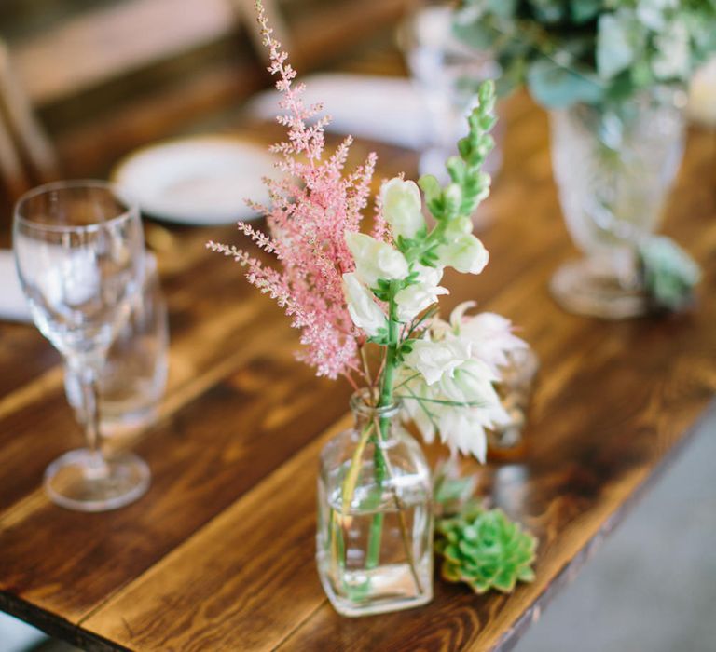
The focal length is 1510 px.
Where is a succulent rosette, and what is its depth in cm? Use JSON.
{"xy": [485, 550], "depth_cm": 88.1}
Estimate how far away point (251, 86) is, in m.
1.806
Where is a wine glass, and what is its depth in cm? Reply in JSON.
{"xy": [83, 318], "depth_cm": 91.9}
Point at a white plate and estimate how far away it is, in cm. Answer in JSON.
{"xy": [198, 179], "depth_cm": 133.3}
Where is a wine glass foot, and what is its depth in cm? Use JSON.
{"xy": [96, 481], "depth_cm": 95.8}
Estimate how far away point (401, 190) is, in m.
0.763
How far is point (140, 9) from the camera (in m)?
1.679
